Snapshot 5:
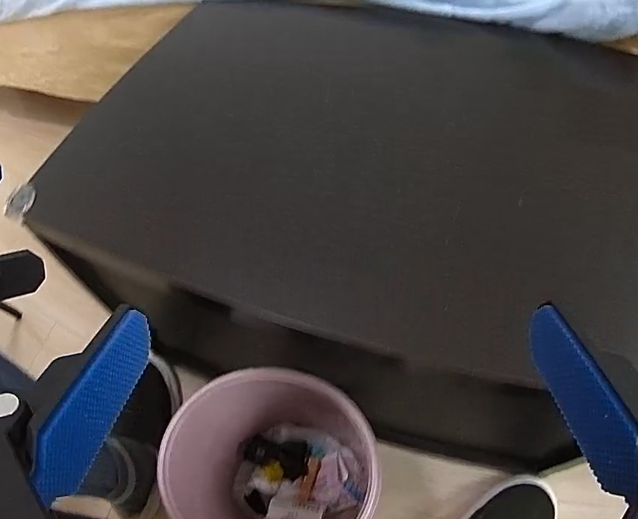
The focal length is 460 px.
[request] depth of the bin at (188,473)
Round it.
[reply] Roughly 18 inches.
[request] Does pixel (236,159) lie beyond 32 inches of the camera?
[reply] No.
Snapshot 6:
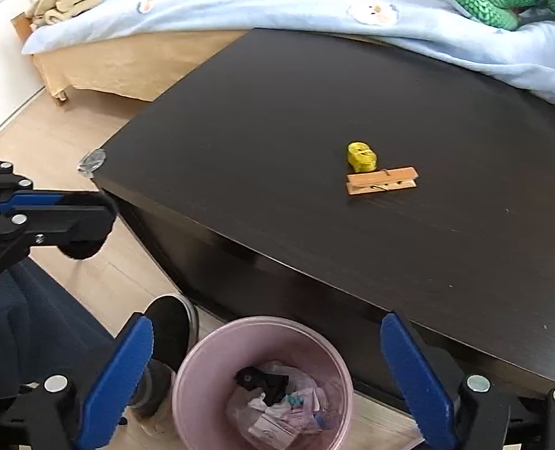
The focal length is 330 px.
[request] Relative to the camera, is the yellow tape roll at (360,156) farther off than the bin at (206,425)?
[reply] No.
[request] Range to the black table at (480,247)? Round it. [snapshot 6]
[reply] Roughly 9 inches.
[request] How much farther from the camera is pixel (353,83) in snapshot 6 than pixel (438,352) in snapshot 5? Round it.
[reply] 4 inches.
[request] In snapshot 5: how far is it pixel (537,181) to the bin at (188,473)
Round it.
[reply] Roughly 17 inches.
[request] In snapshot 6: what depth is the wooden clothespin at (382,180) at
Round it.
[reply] Roughly 10 inches.
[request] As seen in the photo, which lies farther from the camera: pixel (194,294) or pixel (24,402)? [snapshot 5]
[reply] Pixel (194,294).
